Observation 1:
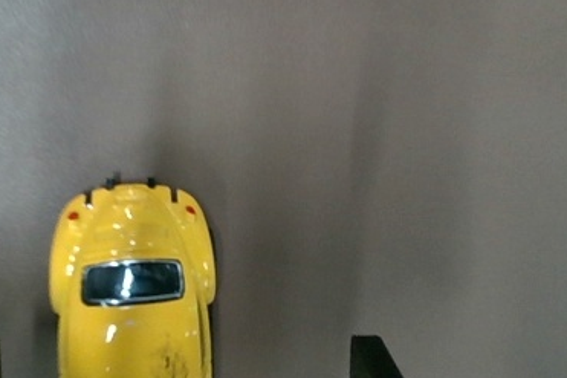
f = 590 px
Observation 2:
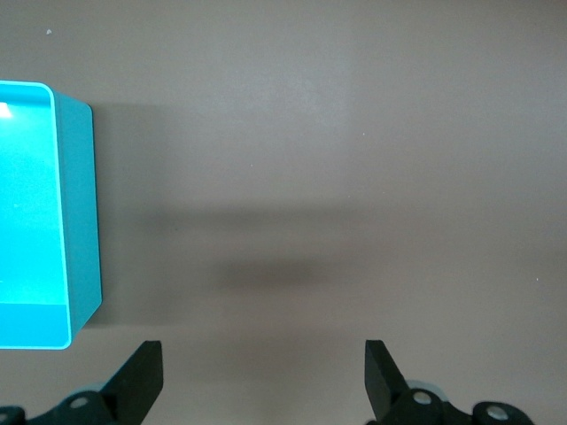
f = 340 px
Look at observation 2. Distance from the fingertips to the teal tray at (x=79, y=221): 38 cm.
